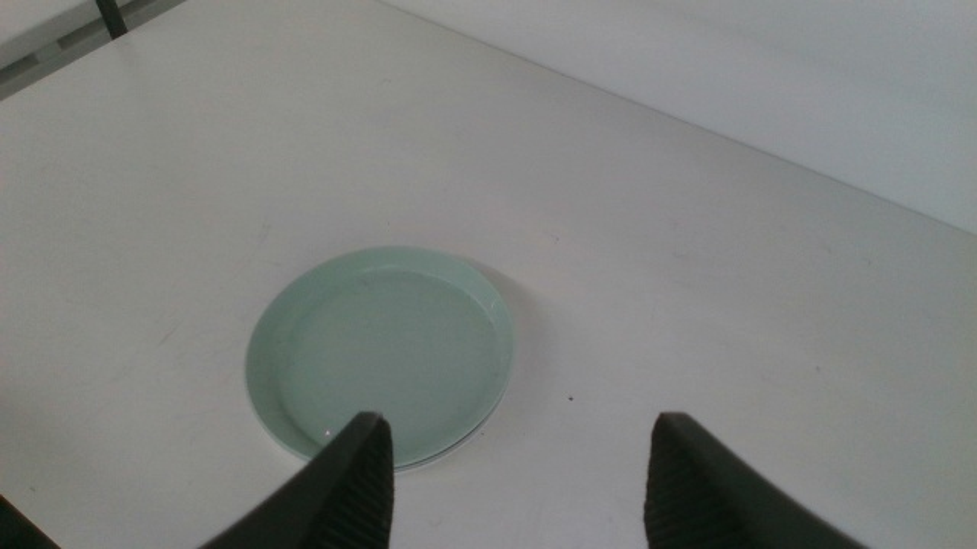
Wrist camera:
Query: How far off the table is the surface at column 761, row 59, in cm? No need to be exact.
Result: 7
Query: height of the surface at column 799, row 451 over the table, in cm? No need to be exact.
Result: 0
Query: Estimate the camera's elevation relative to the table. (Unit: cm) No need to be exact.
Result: 44
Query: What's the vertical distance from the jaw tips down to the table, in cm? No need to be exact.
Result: 33
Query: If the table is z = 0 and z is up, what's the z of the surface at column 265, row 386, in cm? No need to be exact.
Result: 2
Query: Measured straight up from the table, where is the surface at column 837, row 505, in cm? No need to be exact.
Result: 0
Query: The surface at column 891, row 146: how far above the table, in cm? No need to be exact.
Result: 4
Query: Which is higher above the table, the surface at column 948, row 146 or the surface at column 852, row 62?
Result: surface at column 852, row 62
